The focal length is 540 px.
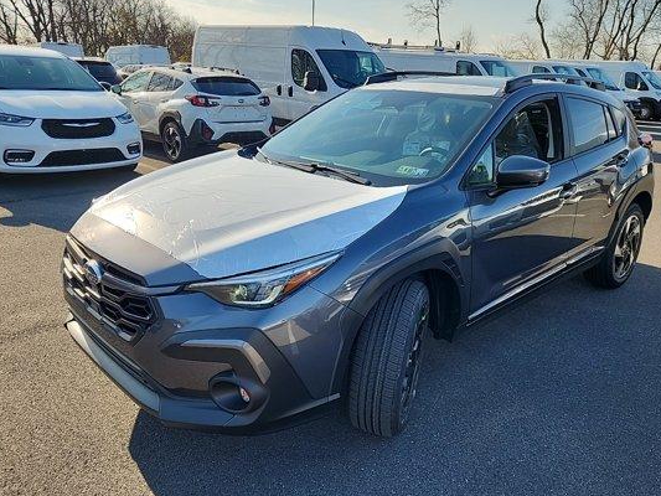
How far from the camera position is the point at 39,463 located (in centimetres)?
241

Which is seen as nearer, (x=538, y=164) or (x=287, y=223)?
(x=287, y=223)

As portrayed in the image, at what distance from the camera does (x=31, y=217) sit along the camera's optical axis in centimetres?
578

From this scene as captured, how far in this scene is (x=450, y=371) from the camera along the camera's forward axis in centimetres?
321

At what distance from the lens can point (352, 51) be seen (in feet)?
38.0

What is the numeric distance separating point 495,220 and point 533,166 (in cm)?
35

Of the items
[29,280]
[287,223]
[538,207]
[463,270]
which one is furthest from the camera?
[29,280]

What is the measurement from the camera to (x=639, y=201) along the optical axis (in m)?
4.56

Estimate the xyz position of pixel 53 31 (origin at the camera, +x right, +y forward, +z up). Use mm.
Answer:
(-24744, 49082, 19407)

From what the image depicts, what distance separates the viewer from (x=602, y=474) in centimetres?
242

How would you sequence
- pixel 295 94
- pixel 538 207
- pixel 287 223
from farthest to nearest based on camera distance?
pixel 295 94, pixel 538 207, pixel 287 223

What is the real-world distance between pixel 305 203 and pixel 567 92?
2277mm

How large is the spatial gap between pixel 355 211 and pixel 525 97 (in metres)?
1.54

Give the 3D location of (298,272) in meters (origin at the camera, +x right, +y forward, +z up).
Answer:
(-0.12, 2.08, -0.09)

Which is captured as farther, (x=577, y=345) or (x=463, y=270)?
(x=577, y=345)

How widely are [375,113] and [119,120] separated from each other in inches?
200

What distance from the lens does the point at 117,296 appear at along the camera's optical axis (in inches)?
87.4

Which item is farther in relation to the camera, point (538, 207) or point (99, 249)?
point (538, 207)

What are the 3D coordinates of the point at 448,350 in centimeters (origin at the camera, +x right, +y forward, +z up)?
(75, 343, -65)

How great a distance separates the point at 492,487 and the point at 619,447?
0.76 m

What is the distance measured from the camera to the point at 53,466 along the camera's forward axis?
2.39 meters

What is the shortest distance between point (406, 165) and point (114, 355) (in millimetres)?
1702

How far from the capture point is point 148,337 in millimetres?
2108
